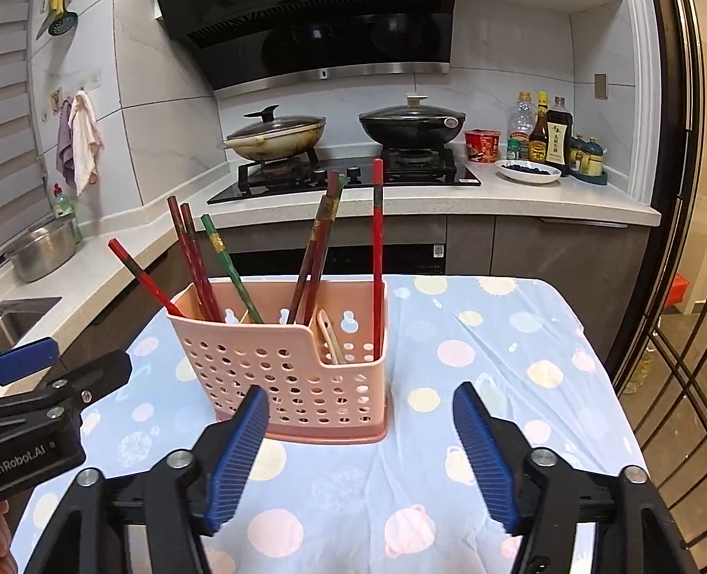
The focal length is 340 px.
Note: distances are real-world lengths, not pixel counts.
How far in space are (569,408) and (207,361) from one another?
36.8 centimetres

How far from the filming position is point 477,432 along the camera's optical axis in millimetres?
88

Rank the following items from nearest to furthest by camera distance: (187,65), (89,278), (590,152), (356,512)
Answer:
(356,512) < (89,278) < (590,152) < (187,65)

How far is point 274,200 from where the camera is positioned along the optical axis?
2.747 feet

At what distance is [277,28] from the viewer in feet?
2.886

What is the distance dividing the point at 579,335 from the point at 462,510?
11.97 inches

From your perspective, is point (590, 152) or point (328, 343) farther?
point (590, 152)

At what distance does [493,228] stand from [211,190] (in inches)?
35.32

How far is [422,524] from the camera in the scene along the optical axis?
8.77 inches

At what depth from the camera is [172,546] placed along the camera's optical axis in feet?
0.146

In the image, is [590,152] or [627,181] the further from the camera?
[590,152]

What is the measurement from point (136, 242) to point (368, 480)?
0.766 metres

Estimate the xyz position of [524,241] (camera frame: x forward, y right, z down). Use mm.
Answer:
(765, 421, -117)

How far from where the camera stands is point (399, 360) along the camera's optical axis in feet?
1.296

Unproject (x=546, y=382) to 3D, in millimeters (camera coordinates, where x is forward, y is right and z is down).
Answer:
(336, 222, 107)

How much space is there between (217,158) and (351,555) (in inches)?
53.88

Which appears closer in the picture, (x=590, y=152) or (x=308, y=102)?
(x=590, y=152)

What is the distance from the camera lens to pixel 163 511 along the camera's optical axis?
0.053 metres

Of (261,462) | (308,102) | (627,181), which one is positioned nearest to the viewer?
(261,462)

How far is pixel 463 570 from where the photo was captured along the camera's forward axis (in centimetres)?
18.1

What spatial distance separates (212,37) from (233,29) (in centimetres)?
7.8

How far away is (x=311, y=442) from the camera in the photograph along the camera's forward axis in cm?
30.4

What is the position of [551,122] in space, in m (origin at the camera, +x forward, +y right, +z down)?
(0.853, 0.616, -0.530)
